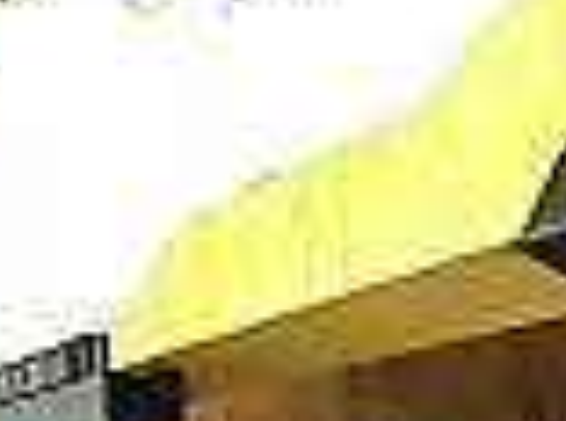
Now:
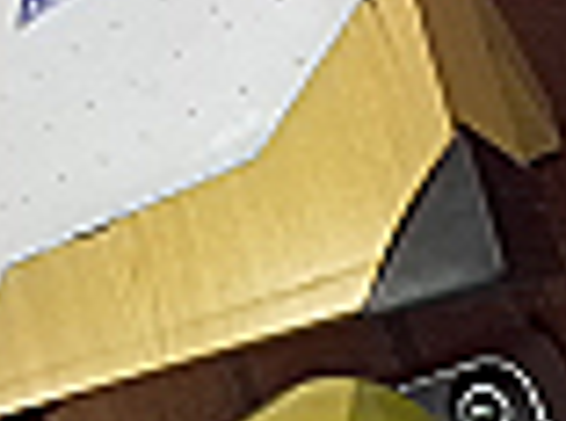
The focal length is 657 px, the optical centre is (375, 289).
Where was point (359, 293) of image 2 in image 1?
[518, 221]
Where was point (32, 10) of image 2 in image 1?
out of view
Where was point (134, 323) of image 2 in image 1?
[286, 265]
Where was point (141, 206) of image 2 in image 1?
[310, 156]
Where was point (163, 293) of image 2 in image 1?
[318, 235]
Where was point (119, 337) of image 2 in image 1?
[271, 279]
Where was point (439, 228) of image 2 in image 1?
out of view
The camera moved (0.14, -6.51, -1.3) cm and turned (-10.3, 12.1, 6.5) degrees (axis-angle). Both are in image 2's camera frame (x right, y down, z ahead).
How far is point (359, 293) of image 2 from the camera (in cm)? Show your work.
Same point in image 1: (518, 221)
Lens distortion: small
Without the rotation = (518, 221) rotated by (10.3, -12.1, -6.5) degrees = (364, 92)
Disparity in y = 92 − 293 = -201 px
Pixels from centre = 92 − 289 = -197 px
Depth = (focal length × move down − pixels from centre × move ahead) ÷ disparity = (657 × (-6.51) − (-197) × (-1.3)) ÷ (-201) = (-4277.07 − 256.1) ÷ (-201) = -4533.17 ÷ (-201) = 22.6 cm
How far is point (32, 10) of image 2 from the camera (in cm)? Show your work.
Same point in image 1: out of view, so can't triangulate
Estimated depth ≈ 29.0 cm
